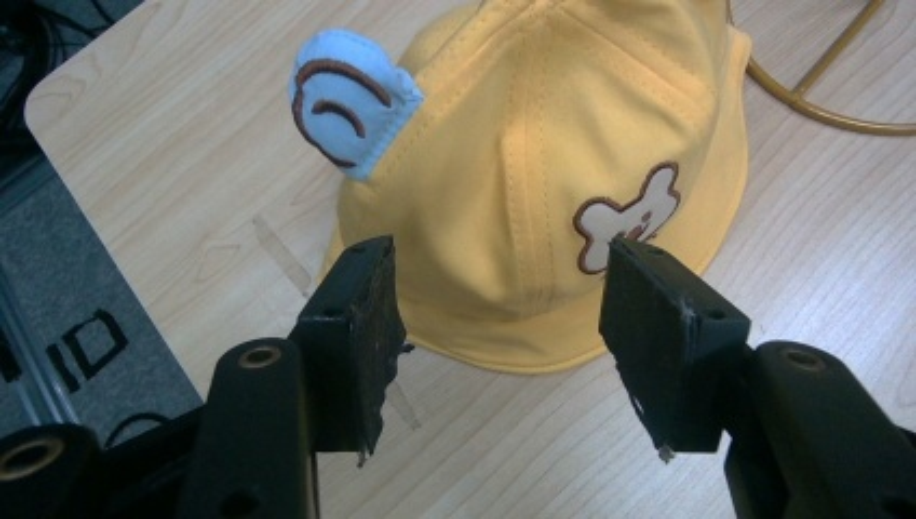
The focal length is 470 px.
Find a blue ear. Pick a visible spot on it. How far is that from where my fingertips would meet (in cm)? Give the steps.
Where the fingertips would meet: pixel (498, 291), depth ≈ 11.4 cm
Blue ear: pixel (355, 94), depth ≈ 13.6 cm
Forward = object depth - fingertip depth = 13.6 - 11.4 = 2.2 cm
Right of the fingertips ≈ -3.9 cm
Down from the fingertips ≈ -5.6 cm
Distance = sqrt(forward^2 + right^2 + down^2) = sqrt(2.2^2 + (-3.9)^2 + (-5.6)^2) = 7.2 cm
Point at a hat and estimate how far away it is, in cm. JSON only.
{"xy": [545, 137], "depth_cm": 15.4}
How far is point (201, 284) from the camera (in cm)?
26.9
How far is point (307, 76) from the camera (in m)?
0.138
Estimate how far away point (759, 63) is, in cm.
25.2
